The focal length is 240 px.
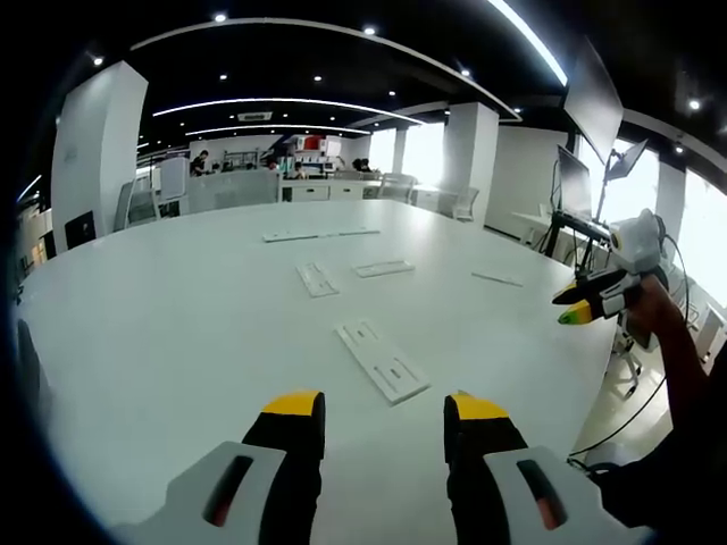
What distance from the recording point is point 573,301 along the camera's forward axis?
267mm

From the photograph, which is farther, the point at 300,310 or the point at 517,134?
the point at 517,134

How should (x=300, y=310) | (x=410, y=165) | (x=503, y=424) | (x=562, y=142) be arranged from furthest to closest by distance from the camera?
(x=410, y=165)
(x=562, y=142)
(x=300, y=310)
(x=503, y=424)

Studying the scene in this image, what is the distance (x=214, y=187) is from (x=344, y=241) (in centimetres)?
87.7

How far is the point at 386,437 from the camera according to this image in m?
0.137

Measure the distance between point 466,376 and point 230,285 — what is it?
0.316 m

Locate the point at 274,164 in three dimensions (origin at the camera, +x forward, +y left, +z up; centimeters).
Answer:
(461.4, 237.9, 263.8)

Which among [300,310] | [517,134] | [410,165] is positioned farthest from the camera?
[410,165]

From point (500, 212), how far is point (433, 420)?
5.186m

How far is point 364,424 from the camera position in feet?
0.477

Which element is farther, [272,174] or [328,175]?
[328,175]

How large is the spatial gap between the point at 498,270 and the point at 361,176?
417.7 cm

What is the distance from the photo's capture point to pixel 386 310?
282 mm

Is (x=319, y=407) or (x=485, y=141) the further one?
(x=485, y=141)

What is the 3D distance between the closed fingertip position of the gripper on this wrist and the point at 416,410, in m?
0.066

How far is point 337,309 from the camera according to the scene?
0.901 feet

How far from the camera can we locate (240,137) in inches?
193.72

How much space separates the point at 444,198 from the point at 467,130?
1581 mm

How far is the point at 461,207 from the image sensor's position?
333.8 cm

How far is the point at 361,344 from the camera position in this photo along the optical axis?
0.733 ft

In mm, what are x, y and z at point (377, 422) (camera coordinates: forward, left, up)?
(147, 1, -100)

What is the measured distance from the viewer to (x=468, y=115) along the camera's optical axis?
11.049 ft

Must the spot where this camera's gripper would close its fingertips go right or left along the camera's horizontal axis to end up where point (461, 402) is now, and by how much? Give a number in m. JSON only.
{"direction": "right", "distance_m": 0.038}

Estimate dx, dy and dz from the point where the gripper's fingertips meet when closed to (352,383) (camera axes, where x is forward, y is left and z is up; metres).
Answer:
(0.055, 0.019, -0.032)

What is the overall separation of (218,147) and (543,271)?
732.2 centimetres

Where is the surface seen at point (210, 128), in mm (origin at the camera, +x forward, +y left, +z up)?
(4060, 4310, 3876)

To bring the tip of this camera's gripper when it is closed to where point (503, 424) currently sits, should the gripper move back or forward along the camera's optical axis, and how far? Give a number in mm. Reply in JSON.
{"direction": "back", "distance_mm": 53}
